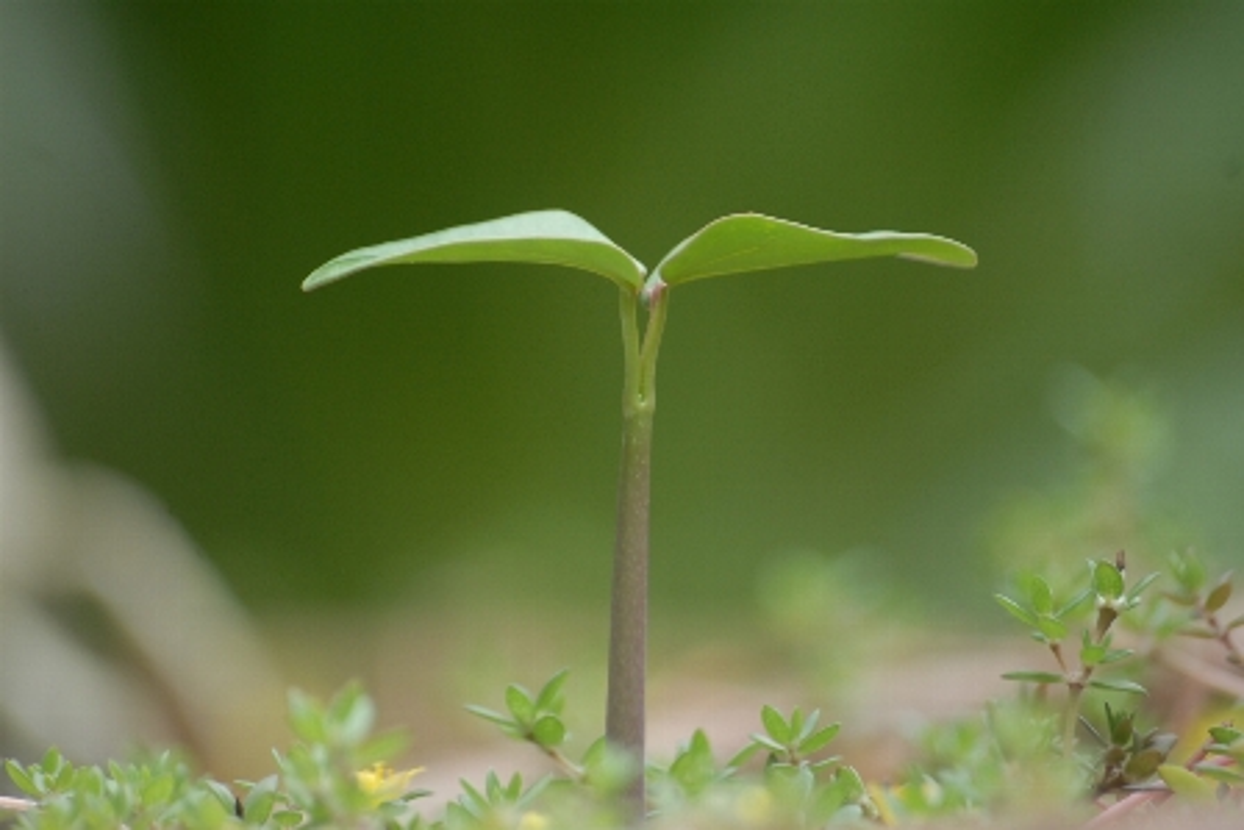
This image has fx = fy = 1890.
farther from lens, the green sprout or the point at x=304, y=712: The green sprout
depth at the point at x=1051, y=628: 217 mm
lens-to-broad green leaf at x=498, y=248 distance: 190 mm
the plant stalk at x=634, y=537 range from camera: 202 mm
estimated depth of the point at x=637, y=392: 209 mm
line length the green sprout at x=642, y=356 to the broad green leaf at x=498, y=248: 26 mm
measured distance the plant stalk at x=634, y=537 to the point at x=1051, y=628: 51 mm
